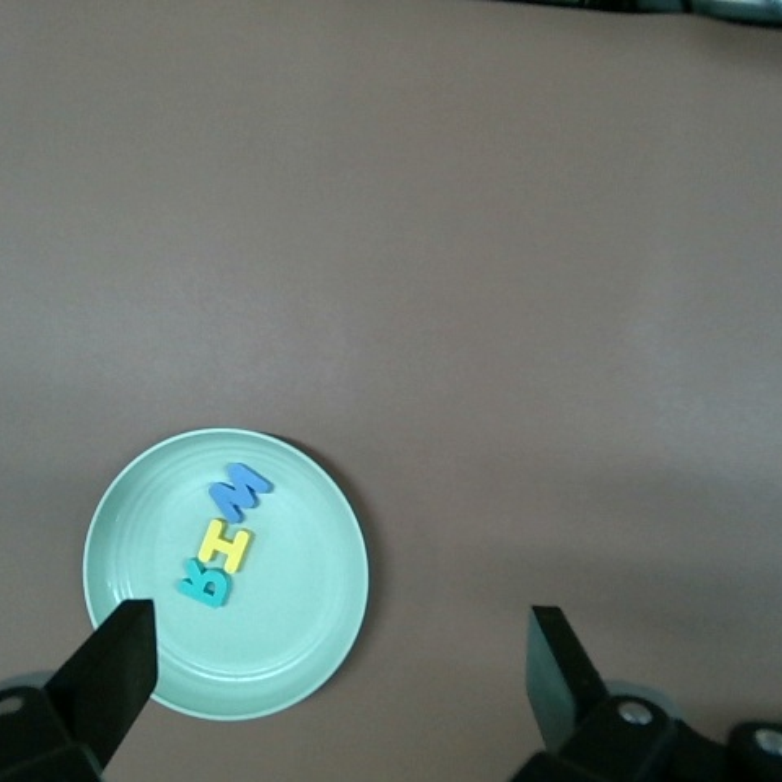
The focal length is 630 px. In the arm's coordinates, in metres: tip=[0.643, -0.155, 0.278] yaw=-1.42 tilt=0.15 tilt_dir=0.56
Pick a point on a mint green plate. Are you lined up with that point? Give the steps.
Mint green plate: pixel (245, 658)
Going straight down, the gripper lands at: (394, 505)
Offset right in the picture ≈ -0.108 m
Offset up in the picture ≈ -0.106 m
Picture right, in the arm's axes = (cos(yaw), sin(yaw)) = (cos(-1.42), sin(-1.42)) = (0.150, -0.989)
Picture up, in the arm's axes = (-sin(yaw), cos(yaw)) = (0.989, 0.150)
Move = offset right * picture right + offset up * picture up = -0.108 * (0.150, -0.989) + (-0.106) * (0.989, 0.150) = (-0.121, 0.091) m
Goal = tip + move = (0.643, -0.155) + (-0.121, 0.091) = (0.522, -0.064) m
Distance to move = sqrt((-0.121)^2 + 0.091^2) = 0.151 m
Lined up (within 0.02 m)? 0.151 >= 0.02, so no
